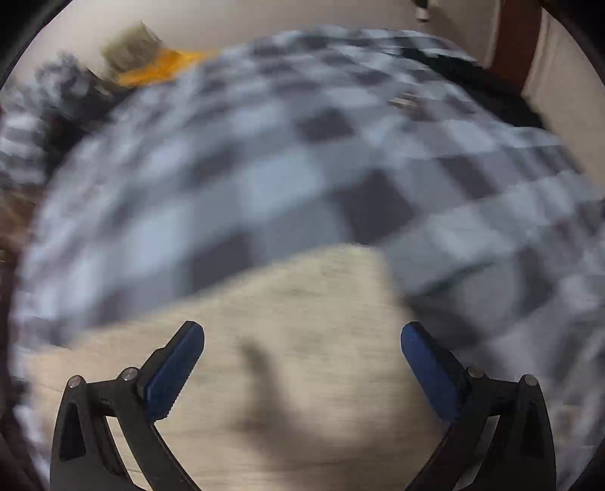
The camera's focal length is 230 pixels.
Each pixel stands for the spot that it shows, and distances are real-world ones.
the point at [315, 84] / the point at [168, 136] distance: 0.267 metres
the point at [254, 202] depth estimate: 0.220 metres
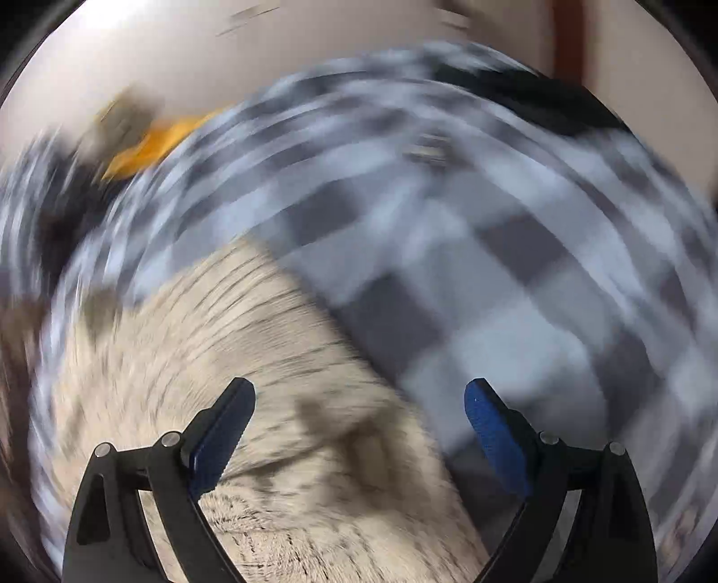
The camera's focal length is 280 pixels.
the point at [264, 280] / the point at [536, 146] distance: 0.353 metres
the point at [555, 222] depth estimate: 0.197 metres
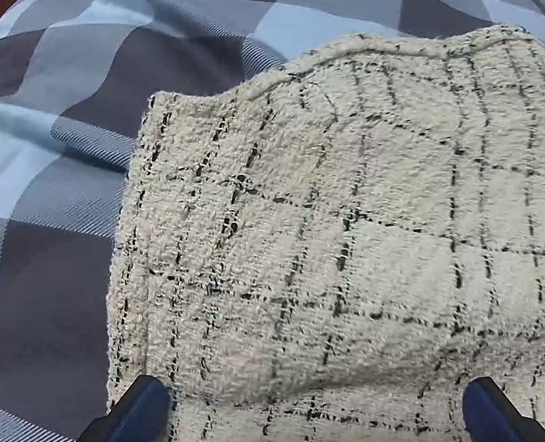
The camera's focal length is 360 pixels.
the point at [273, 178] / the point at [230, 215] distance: 0.020 metres
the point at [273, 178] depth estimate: 0.122 metres
